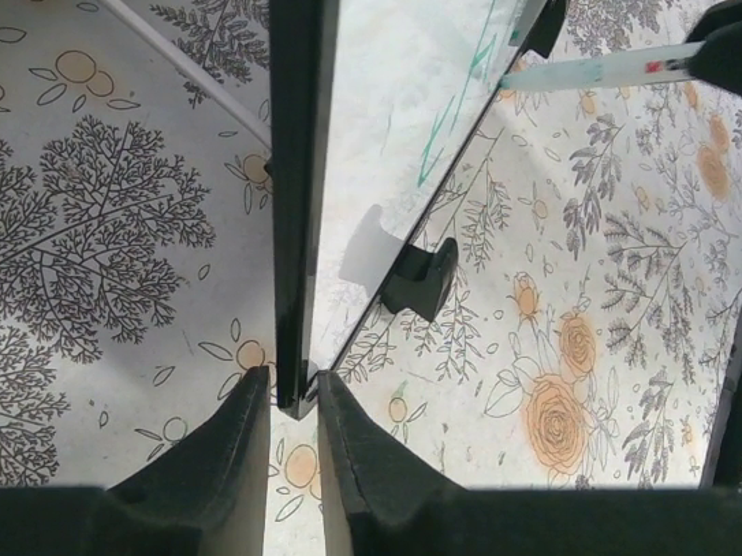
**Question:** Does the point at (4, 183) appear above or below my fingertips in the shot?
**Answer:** above

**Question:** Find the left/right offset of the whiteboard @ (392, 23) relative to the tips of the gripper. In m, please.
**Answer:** right: 0.013

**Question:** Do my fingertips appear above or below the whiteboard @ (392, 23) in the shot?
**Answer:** below

